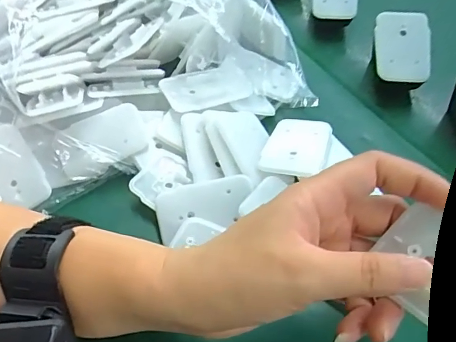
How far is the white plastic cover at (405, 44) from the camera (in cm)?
36.9
